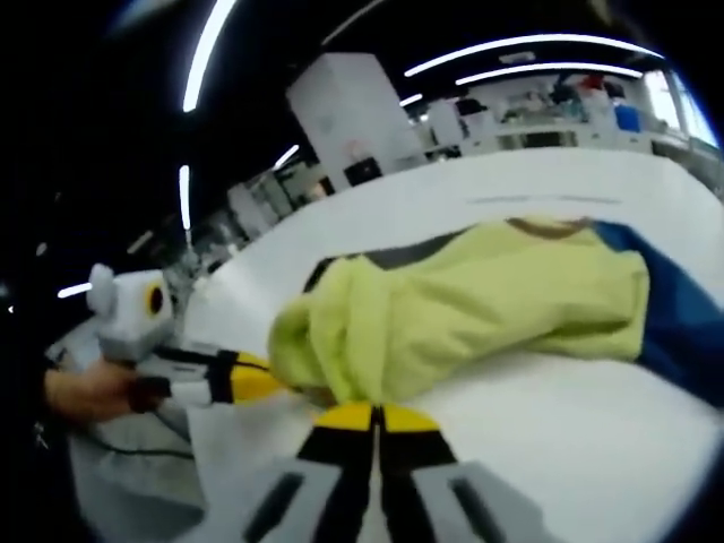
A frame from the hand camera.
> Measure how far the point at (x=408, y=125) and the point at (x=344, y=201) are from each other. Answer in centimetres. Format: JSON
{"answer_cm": 282.8}
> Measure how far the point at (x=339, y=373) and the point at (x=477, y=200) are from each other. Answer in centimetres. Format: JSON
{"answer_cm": 38.4}
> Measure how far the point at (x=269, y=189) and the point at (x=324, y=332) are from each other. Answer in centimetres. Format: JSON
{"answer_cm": 580.7}
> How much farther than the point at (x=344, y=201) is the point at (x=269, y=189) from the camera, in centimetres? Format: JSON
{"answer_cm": 385.3}
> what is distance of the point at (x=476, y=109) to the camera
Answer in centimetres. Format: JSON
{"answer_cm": 262.0}
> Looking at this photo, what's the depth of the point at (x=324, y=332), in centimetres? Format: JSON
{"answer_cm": 14.3}
